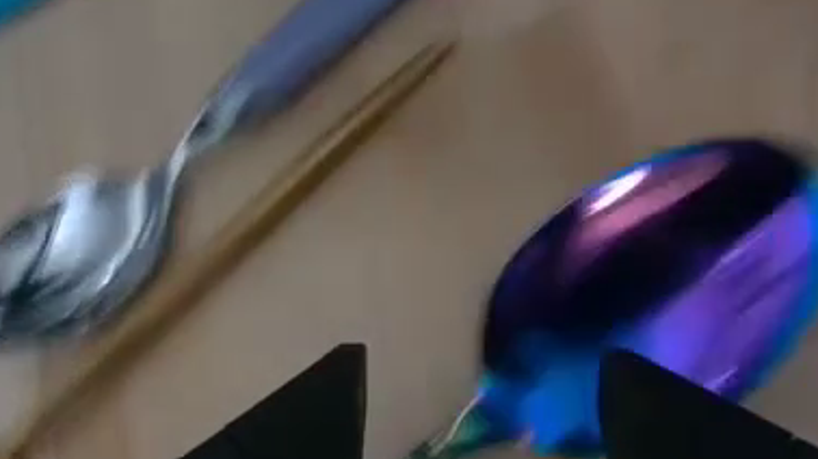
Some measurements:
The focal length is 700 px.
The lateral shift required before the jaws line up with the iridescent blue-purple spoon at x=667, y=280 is 2 centimeters right.
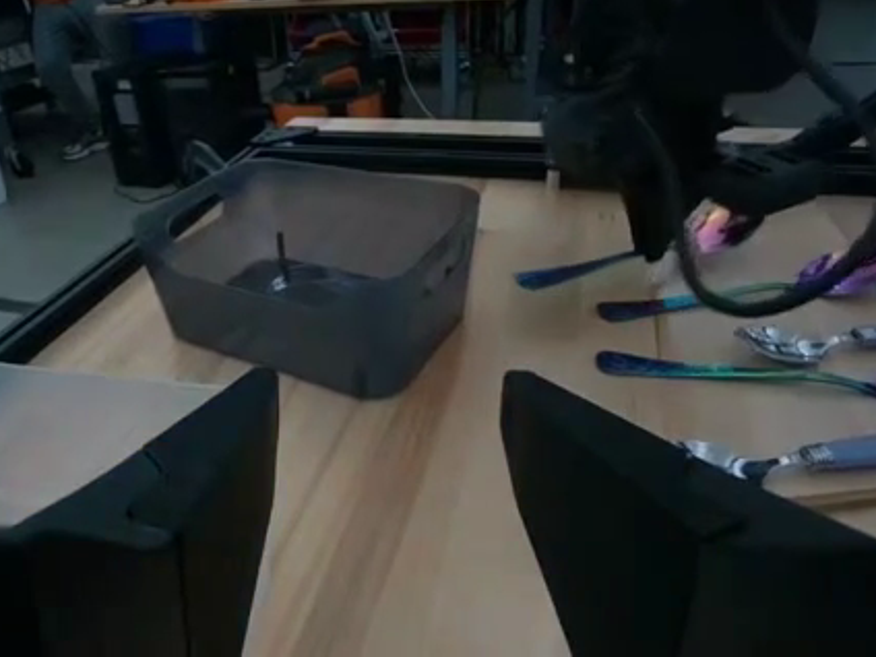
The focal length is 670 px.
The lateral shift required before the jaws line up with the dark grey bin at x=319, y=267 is 3 centimeters left.
